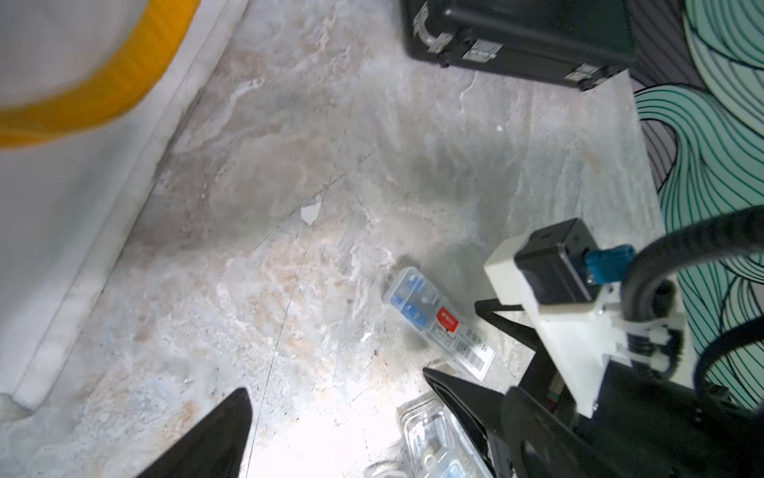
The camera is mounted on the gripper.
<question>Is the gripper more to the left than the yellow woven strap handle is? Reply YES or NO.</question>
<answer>NO</answer>
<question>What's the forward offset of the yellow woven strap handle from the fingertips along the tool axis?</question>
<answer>2.6 inches</answer>
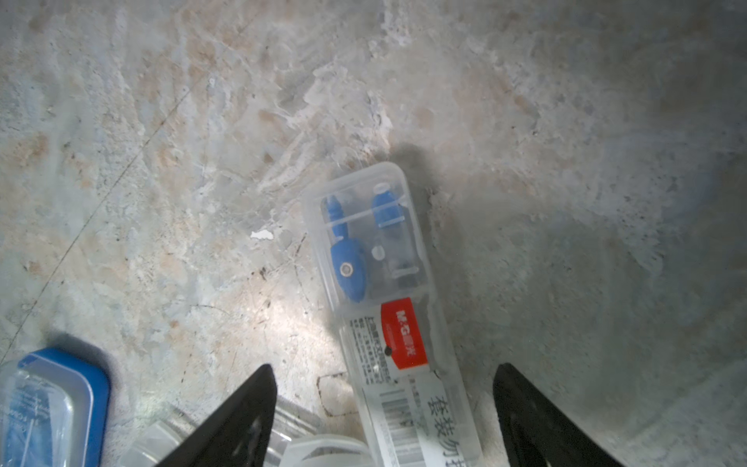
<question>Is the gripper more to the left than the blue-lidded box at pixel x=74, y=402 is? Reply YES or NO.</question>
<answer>NO</answer>
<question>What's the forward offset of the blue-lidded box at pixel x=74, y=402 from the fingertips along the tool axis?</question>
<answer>0.7 inches</answer>
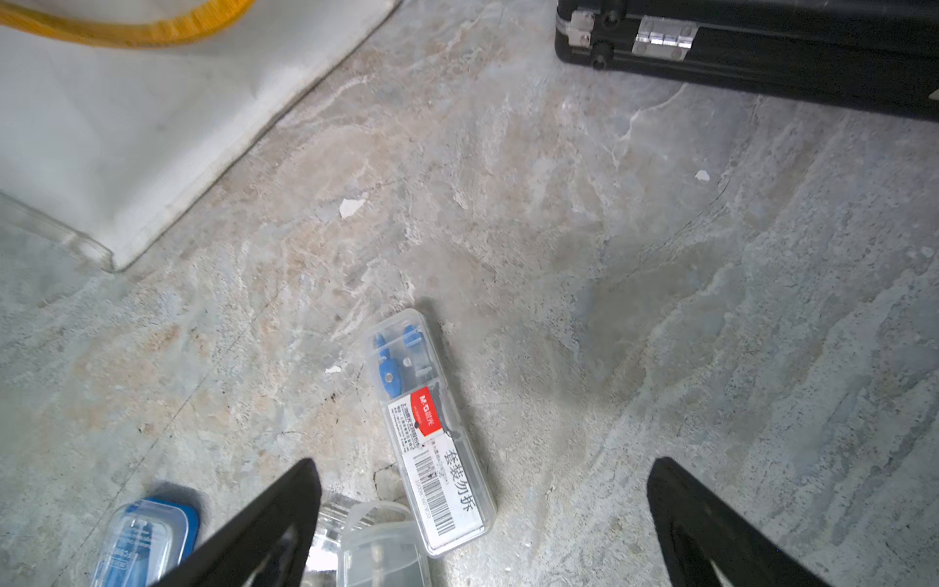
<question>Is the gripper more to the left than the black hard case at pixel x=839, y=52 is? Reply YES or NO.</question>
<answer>YES</answer>
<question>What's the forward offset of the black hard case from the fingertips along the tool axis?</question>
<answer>6.0 inches</answer>
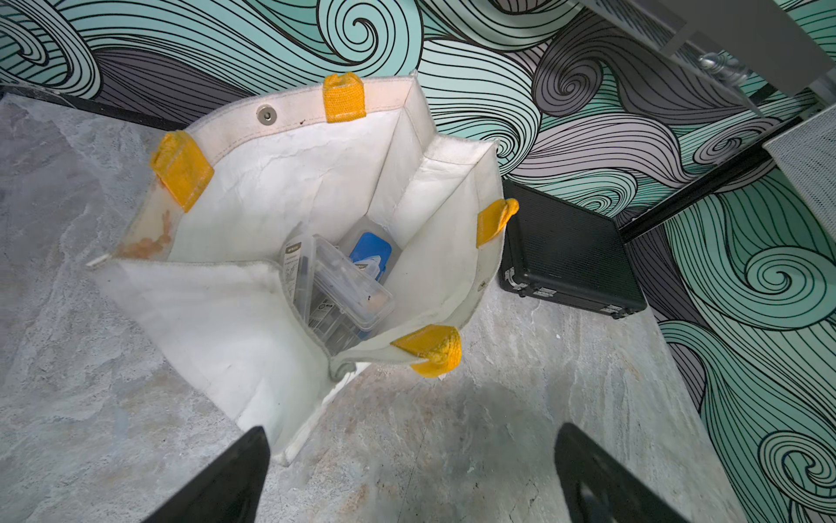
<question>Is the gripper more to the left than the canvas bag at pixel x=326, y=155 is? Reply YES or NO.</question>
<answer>NO</answer>
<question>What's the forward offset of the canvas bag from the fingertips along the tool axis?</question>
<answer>9.7 inches</answer>
